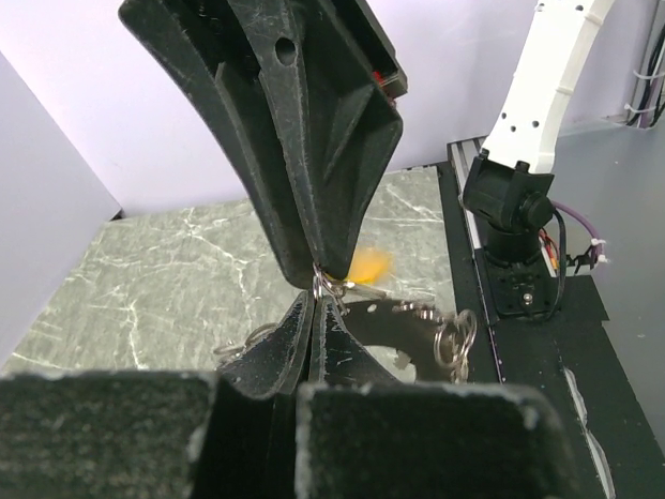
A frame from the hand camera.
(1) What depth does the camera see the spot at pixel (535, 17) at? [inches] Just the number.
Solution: 15.6
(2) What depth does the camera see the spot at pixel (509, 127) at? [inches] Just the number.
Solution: 17.0
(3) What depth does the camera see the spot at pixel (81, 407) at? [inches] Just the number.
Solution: 1.3
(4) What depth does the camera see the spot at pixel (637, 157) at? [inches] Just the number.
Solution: 24.2
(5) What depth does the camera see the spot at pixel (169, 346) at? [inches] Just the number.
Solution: 23.6
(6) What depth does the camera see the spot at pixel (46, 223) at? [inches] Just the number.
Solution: 30.2
